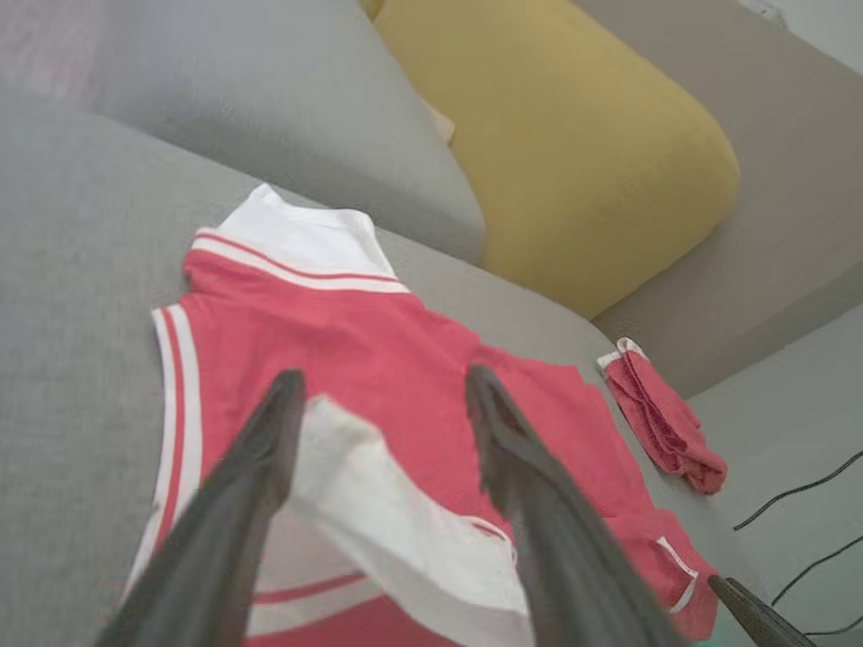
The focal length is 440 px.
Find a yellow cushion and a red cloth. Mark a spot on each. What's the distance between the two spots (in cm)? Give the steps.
Yellow cushion: at (591, 149), depth ≈ 70.1 cm
Red cloth: at (663, 420), depth ≈ 46.0 cm
Offset in the image plane ≈ 39.8 cm
Depth offset = 70.1 - 46.0 = 24.1 cm
Straight-line distance = √(offset in the image plane² + depth offset²) = √(39.8² + 24.1²) = 46.5 cm
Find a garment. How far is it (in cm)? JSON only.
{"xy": [299, 302], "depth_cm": 25.3}
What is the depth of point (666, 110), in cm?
64.5
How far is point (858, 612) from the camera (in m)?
0.772
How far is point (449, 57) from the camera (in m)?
1.038
